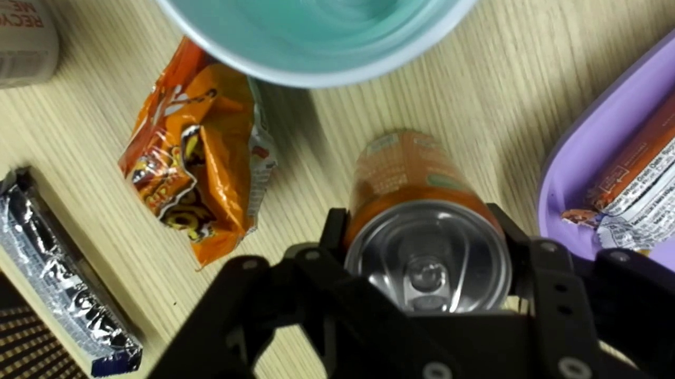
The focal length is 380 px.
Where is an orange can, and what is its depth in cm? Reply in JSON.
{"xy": [425, 242], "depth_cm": 13.1}
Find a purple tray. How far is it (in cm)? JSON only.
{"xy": [601, 132], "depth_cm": 20.2}
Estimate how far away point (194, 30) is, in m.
0.09
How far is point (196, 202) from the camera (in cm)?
17.8
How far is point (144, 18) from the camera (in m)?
0.21
